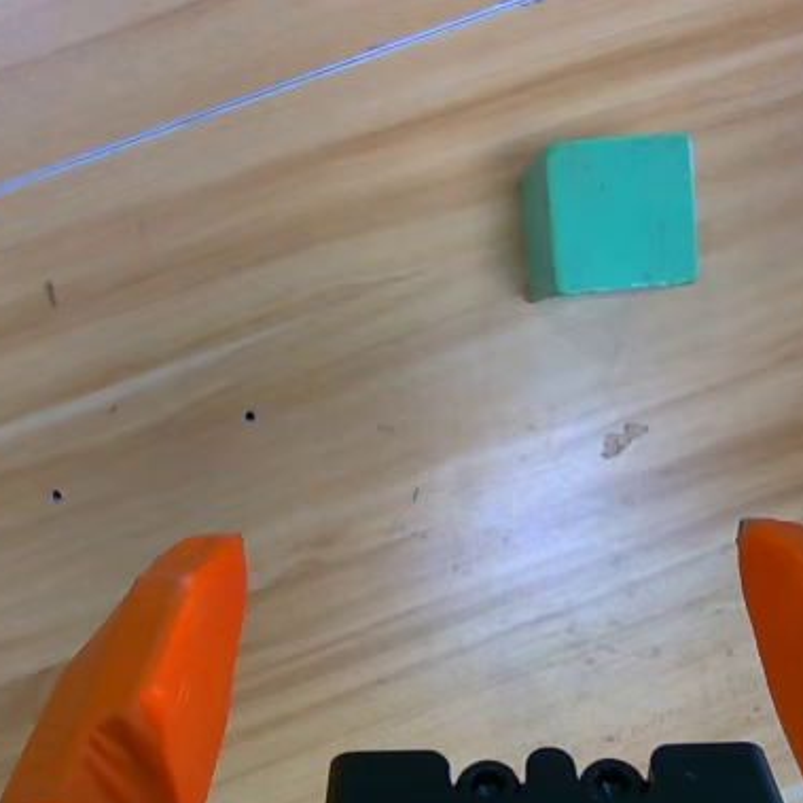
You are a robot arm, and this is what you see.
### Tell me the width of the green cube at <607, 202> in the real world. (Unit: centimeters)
~5.0 cm

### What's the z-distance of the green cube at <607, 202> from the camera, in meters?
~0.225 m

